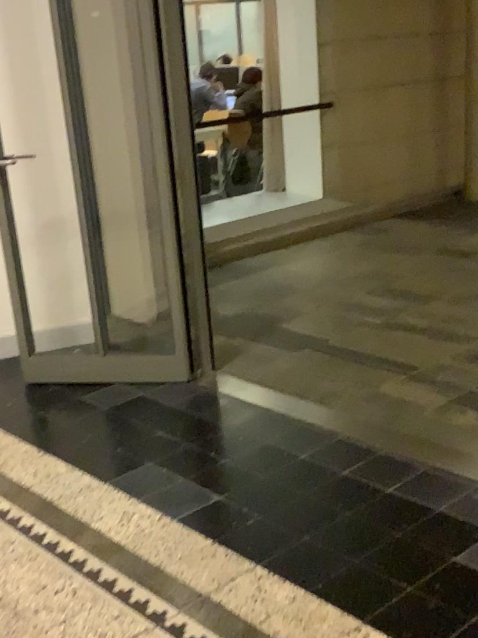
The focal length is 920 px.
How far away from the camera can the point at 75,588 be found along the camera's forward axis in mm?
2656

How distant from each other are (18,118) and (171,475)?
212cm

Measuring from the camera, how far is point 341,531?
2.84 m

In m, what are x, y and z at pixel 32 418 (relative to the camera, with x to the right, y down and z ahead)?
(-0.88, 0.42, 3.90)

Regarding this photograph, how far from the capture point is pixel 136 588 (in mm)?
2632

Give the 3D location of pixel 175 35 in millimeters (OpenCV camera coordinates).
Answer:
(-272, -1216, 3959)

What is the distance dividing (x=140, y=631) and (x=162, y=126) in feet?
7.77

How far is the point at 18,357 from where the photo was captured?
14.7 ft

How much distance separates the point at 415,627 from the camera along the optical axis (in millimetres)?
2362

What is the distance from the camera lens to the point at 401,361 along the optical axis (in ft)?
13.9

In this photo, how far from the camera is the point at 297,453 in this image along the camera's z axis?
340cm

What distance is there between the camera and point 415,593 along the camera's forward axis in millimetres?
2502

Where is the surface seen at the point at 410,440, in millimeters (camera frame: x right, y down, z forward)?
(639, 452, 3422)

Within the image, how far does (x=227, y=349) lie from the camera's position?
4.55m
